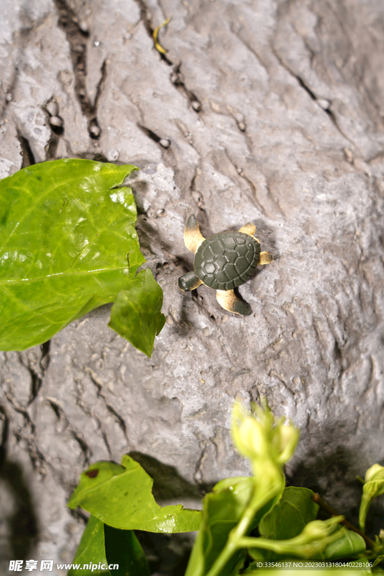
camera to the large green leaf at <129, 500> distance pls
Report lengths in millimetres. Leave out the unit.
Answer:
125
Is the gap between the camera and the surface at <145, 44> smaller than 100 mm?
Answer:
Nope.
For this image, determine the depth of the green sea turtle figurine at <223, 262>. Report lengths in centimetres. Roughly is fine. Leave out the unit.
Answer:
13
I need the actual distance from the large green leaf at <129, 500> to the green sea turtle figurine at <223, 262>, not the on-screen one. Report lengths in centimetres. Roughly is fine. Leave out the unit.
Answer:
8
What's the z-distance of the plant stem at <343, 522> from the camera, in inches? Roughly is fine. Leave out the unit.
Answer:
5
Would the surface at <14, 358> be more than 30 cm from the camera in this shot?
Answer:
Nope.
